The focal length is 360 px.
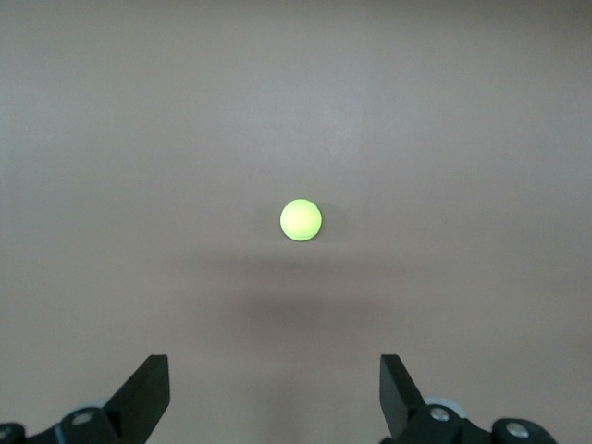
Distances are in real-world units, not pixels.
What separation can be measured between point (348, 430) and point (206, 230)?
44.5 cm

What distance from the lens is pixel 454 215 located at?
586mm

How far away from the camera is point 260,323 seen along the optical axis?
63.4 cm

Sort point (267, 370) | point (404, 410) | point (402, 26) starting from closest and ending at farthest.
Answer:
1. point (404, 410)
2. point (402, 26)
3. point (267, 370)

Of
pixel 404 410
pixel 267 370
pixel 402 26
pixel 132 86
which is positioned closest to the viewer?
pixel 404 410

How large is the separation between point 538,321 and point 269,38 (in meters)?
0.65

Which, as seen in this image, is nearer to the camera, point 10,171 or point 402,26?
point 402,26

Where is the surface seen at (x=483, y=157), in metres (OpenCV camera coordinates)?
(0.295, -0.109, 0.571)

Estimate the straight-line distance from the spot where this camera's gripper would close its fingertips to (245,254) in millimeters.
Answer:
461

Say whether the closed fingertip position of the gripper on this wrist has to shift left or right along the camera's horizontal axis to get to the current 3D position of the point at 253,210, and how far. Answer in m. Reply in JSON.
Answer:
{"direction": "left", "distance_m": 0.065}

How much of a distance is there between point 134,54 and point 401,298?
0.60 metres

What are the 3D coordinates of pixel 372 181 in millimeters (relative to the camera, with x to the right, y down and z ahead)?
(120, -72, 587)

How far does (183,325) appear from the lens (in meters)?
0.64

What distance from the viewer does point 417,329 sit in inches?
24.31

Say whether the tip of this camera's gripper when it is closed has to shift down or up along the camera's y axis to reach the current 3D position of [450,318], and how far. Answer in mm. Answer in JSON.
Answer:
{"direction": "down", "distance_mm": 96}

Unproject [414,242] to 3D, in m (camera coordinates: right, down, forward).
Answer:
(0.193, 0.028, 0.597)

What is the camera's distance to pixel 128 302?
0.64m

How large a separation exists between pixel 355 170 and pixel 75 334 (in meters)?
0.59

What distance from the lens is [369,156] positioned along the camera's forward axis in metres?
0.58

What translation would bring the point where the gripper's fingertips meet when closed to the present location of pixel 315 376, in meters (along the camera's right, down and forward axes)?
(0.041, 0.207, 0.477)

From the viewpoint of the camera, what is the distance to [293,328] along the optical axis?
631 millimetres

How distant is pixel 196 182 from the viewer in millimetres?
605

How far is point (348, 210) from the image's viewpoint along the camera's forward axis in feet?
1.96

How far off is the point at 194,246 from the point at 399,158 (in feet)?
1.23

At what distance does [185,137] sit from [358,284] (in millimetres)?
382

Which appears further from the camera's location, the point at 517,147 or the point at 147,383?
the point at 517,147
